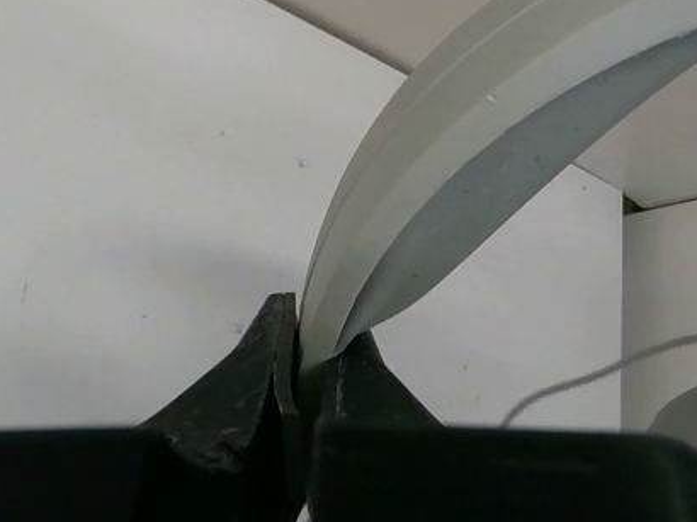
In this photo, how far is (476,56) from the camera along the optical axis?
3.71 inches

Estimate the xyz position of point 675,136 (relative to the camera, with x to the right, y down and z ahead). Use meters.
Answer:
(0.380, -0.144, 0.767)

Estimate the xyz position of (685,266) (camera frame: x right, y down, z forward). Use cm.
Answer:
(45.8, 0.7, 90.2)

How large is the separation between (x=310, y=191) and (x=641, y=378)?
0.569m

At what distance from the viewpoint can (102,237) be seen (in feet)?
1.653

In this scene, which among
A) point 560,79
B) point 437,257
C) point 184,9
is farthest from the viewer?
point 184,9

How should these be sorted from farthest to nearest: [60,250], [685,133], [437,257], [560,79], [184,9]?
[685,133] > [184,9] > [60,250] > [437,257] > [560,79]

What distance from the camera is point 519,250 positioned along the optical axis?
0.791 meters

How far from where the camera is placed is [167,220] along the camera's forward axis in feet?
1.759

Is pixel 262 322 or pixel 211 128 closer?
pixel 262 322

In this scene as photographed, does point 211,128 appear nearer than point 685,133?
Yes

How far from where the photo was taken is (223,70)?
0.586 meters

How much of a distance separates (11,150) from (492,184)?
1.493 feet

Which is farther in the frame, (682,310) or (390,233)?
(682,310)

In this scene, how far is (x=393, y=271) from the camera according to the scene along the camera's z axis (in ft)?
0.354

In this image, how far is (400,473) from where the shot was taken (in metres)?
0.034

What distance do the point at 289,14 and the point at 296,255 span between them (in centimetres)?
23.5

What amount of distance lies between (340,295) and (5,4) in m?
0.493

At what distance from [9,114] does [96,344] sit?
0.177 meters

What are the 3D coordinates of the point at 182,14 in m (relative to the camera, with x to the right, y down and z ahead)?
(-0.143, -0.213, 0.569)

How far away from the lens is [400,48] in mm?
676

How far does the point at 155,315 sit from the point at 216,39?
0.249 meters

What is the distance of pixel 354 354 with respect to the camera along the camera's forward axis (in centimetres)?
10.9
